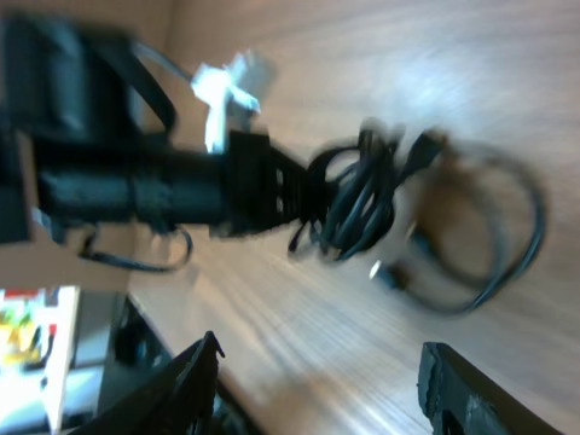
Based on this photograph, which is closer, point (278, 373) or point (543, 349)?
point (543, 349)

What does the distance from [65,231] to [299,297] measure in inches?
10.21

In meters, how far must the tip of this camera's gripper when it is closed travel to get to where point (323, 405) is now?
0.358

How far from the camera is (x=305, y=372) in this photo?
1.435 ft

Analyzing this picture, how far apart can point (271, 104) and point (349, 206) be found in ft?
0.958

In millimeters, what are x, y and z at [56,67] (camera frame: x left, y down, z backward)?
(121, -78, -213)

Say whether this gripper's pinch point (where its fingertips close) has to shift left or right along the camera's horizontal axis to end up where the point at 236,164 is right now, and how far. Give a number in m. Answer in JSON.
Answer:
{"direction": "left", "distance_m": 0.042}

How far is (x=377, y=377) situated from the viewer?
35.7 cm

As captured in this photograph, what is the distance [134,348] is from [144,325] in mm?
133

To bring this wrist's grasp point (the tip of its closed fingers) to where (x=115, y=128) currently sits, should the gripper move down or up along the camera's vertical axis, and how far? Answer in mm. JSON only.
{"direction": "up", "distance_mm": 86}

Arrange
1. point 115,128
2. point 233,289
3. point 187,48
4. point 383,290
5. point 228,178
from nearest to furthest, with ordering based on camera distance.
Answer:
point 115,128 < point 228,178 < point 383,290 < point 233,289 < point 187,48

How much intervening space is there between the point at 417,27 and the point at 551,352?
11.27 inches

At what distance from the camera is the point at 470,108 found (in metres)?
0.299

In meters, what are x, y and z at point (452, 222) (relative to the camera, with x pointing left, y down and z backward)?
(-0.131, 0.004, -0.306)

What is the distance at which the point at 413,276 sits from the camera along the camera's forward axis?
1.089 ft

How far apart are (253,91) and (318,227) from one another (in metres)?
0.113

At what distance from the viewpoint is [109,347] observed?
2.339 m

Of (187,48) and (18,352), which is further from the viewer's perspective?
(18,352)

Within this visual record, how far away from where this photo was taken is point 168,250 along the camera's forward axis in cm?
76.2

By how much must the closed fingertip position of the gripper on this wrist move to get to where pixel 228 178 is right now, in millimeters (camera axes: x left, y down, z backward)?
(46, -60, -162)

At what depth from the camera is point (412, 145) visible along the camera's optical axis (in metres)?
0.338

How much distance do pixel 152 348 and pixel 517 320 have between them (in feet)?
7.263

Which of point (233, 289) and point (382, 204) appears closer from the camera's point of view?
point (382, 204)

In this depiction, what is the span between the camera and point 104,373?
247.6cm

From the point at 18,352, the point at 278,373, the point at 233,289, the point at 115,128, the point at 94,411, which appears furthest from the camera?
the point at 94,411

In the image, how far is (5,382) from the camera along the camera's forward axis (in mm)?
2157

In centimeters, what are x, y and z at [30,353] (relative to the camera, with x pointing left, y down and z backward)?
(136.4, 71.9, -218.2)
